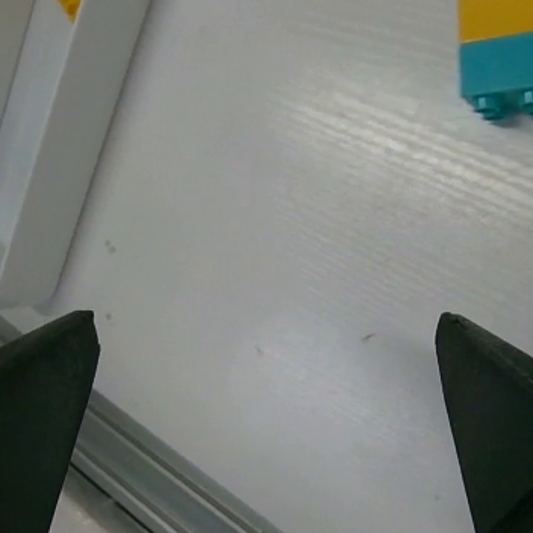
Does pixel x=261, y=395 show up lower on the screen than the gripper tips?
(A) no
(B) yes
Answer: (B)
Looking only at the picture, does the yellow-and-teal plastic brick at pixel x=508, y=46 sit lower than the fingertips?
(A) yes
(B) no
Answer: (B)
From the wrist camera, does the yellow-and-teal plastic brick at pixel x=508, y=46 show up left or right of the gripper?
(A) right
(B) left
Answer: (A)
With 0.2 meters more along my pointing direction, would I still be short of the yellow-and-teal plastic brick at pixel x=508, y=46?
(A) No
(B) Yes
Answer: (A)
